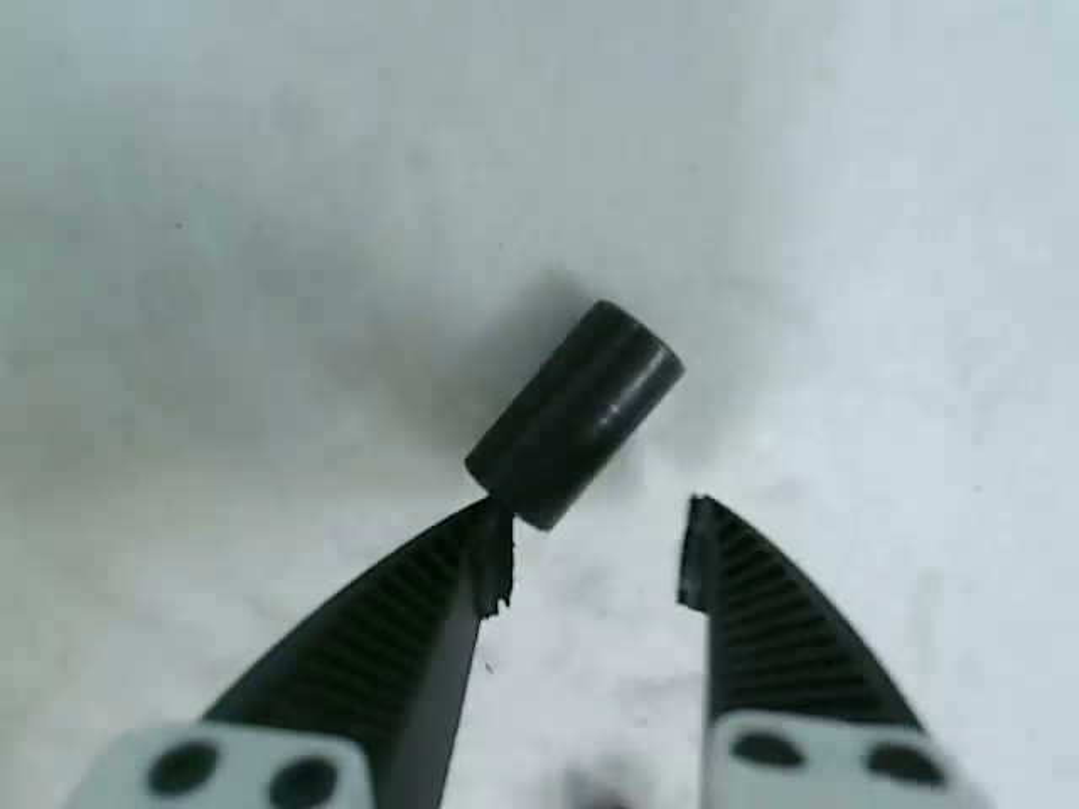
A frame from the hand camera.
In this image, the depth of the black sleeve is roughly 11.2 cm.
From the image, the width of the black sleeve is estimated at 1.7 cm.
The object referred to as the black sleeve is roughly 3.4 cm long.
